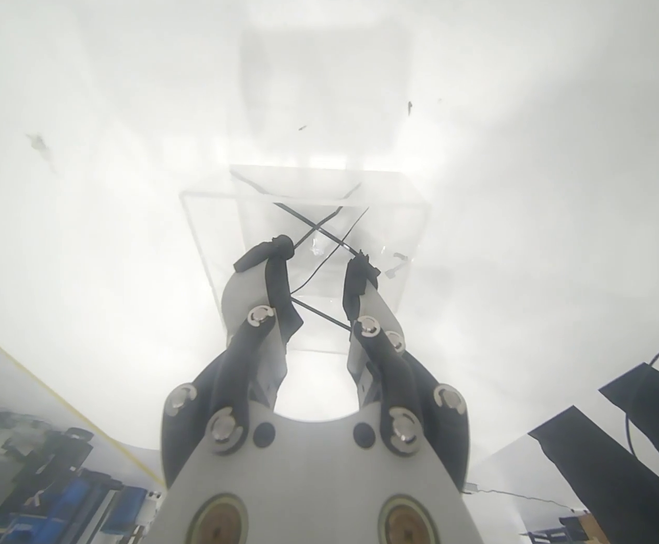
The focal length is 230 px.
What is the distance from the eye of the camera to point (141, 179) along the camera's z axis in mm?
127

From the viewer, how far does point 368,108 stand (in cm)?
10.4

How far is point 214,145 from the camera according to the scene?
0.115 m

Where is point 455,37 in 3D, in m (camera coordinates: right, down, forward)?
(0.048, -0.089, 0.090)

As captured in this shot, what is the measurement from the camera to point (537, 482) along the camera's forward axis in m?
2.331

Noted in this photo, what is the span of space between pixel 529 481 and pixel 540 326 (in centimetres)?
339.3

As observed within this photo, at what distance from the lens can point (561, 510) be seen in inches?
104.12

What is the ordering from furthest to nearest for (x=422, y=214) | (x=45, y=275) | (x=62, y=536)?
(x=62, y=536) → (x=45, y=275) → (x=422, y=214)

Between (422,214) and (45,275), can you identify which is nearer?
(422,214)

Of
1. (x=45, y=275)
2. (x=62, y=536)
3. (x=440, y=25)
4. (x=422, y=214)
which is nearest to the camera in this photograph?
(x=440, y=25)

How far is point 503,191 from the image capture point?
0.404 feet

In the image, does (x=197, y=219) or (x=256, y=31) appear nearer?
(x=256, y=31)

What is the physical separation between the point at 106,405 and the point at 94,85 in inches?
16.09

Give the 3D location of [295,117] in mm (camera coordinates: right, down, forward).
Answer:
(-16, -72, 107)

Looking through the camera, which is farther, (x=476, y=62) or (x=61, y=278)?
(x=61, y=278)

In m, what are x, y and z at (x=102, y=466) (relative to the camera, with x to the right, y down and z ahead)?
(-3.333, 2.837, 3.258)

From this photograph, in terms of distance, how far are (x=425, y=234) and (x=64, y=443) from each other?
4.148m

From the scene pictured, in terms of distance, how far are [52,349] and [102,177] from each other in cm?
24.7

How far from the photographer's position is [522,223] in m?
0.133

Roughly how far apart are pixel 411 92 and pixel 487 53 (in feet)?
0.094

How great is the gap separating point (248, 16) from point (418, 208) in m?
0.111

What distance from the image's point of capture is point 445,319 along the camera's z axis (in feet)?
0.592

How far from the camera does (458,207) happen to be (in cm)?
12.9
